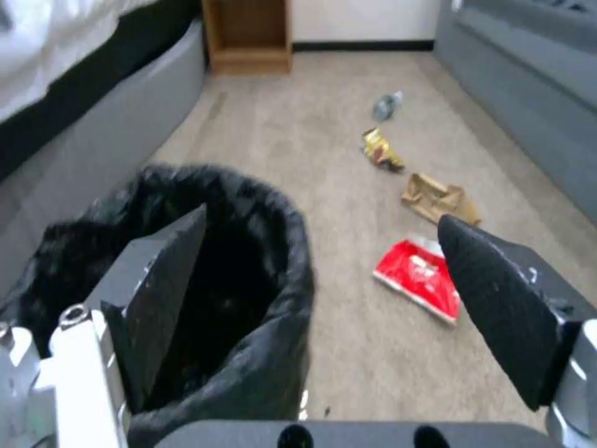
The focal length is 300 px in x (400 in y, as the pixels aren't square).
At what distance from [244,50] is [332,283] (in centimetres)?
119.2

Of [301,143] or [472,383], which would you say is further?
[301,143]

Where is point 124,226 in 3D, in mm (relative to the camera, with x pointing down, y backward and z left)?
(3, -359, 207)

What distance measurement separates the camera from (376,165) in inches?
36.80

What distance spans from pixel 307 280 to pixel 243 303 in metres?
0.205

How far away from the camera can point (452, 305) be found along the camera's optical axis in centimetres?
55.1

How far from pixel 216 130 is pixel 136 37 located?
317 mm

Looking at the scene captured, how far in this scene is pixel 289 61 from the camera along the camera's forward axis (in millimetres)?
1487

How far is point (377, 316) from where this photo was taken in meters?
0.578

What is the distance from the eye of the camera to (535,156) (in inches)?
36.11

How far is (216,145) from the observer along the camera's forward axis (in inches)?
40.14

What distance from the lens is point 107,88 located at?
31.93 inches

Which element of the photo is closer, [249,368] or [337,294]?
[249,368]

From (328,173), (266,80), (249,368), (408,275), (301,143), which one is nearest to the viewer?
(249,368)

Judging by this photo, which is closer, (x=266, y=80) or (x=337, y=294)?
(x=337, y=294)

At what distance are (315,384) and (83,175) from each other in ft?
2.236

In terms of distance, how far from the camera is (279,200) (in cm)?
33.8

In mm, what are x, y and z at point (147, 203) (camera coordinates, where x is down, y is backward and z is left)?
(-18, -375, 186)

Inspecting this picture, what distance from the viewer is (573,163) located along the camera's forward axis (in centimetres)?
78.2

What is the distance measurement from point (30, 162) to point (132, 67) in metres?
0.388

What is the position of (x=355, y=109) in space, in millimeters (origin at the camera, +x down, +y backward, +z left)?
(-340, -1215, -226)

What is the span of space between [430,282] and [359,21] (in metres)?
1.445

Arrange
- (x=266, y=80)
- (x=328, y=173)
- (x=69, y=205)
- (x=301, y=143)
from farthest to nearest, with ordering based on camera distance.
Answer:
1. (x=266, y=80)
2. (x=301, y=143)
3. (x=328, y=173)
4. (x=69, y=205)
